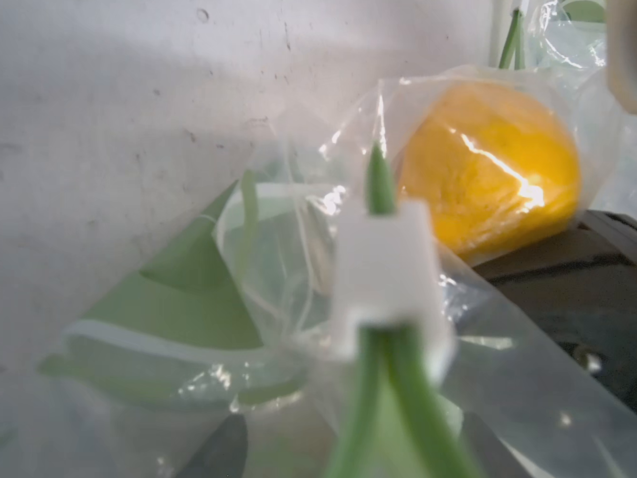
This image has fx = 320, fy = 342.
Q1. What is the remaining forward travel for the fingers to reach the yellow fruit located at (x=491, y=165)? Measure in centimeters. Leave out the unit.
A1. 3.9

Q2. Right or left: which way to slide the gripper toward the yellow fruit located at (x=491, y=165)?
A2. right

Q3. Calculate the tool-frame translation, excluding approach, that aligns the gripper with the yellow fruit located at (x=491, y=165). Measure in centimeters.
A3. right 5.3 and up 5.9

